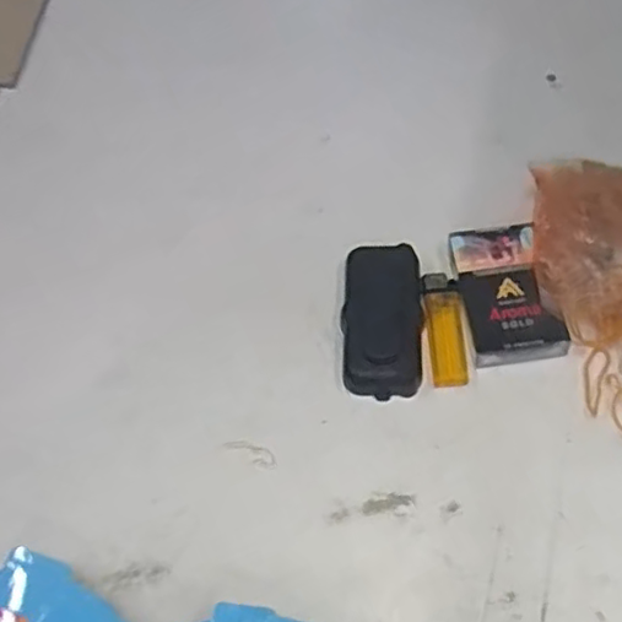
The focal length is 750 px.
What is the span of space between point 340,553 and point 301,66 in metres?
0.401

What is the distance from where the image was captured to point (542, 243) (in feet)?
1.613

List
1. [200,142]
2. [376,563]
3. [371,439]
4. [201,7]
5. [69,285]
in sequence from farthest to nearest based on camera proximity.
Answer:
[201,7]
[200,142]
[69,285]
[371,439]
[376,563]

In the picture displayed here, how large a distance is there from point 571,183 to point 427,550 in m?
0.265

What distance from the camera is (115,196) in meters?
0.596

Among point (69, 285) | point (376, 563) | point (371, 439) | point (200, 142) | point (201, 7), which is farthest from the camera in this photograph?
point (201, 7)

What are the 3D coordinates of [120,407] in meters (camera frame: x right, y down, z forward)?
(-0.120, 0.065, 0.502)

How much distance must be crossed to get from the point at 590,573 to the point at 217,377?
265 mm

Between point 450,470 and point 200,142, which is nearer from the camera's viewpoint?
point 450,470

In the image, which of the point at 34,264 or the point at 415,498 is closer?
the point at 415,498

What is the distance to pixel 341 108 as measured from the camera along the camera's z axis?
0.611 meters

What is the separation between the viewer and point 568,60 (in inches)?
24.19

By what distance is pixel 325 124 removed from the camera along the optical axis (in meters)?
0.606

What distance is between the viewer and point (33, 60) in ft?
2.196

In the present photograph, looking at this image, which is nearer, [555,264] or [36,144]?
[555,264]

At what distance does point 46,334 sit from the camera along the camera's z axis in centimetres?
53.8

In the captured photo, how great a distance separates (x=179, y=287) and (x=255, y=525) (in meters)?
0.187

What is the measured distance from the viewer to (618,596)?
387 millimetres

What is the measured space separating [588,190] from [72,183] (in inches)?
14.61

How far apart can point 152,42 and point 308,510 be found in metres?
0.437

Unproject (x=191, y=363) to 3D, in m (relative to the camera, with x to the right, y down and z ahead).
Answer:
(-0.076, 0.038, 0.513)

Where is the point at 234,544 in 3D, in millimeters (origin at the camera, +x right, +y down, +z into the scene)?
(-44, 137, 434)

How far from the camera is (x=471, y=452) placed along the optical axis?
44.8 centimetres
